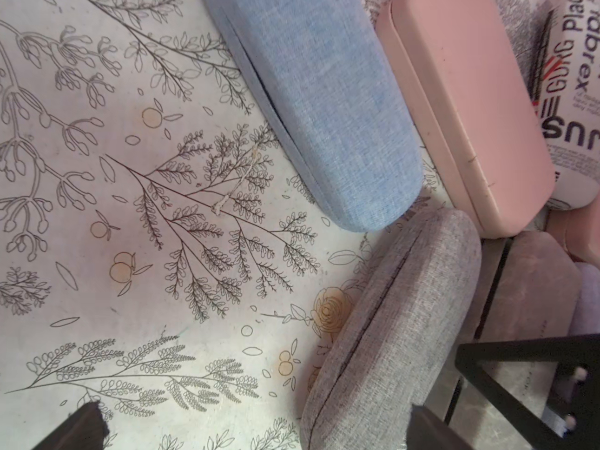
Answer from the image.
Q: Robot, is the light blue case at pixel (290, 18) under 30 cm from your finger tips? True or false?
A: True
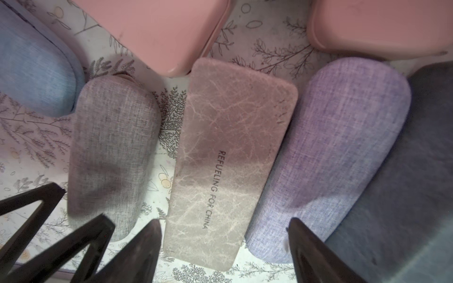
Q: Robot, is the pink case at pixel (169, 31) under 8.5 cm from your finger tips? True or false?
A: False
